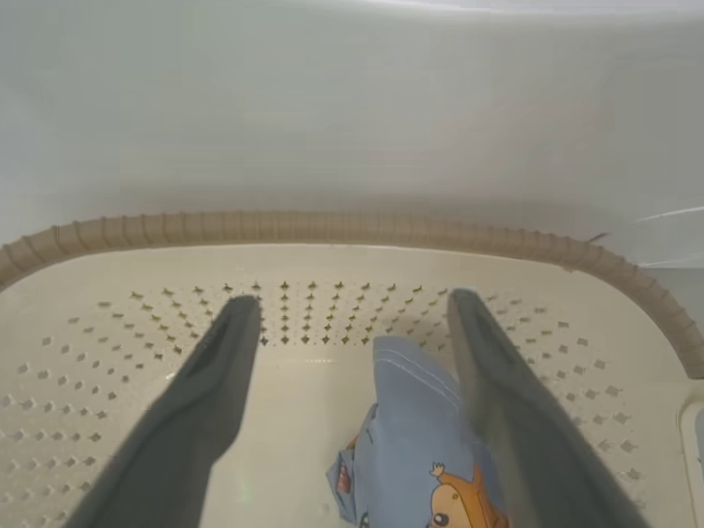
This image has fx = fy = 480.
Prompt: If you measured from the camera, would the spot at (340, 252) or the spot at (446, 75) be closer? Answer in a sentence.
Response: Out of the spot at (340, 252) and the spot at (446, 75), closest to the camera is the spot at (446, 75).

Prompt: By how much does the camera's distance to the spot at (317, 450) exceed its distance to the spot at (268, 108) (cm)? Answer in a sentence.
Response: The spot at (317, 450) sits deeper in the scene than the spot at (268, 108), by 15.6 cm.

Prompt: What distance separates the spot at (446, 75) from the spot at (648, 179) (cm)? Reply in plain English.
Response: Straight-line distance, the spot at (446, 75) to the spot at (648, 179): 12.8 cm.

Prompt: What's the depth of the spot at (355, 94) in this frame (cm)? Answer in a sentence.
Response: Looking through the camera, the spot at (355, 94) is about 13.5 cm away.

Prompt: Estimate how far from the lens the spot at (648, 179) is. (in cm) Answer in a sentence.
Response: The spot at (648, 179) appears at a camera distance of 20.2 cm.

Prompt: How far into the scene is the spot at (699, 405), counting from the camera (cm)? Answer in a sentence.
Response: Relative to the camera, the spot at (699, 405) sits at a depth of 17.4 cm.

